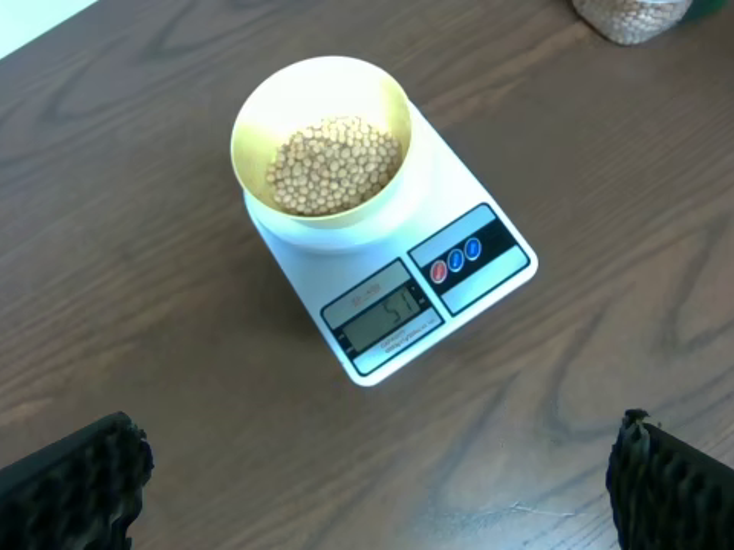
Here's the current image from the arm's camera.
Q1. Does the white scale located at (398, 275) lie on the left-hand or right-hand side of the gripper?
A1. right

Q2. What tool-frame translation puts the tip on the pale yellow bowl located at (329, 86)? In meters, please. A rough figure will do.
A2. 0.04 metres left, then 0.04 metres up, then 0.30 metres forward

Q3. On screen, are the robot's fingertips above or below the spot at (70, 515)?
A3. above

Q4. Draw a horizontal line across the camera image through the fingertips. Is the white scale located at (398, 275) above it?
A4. yes

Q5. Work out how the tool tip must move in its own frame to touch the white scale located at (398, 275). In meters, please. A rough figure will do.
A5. 0.01 metres right, then 0.08 metres down, then 0.24 metres forward

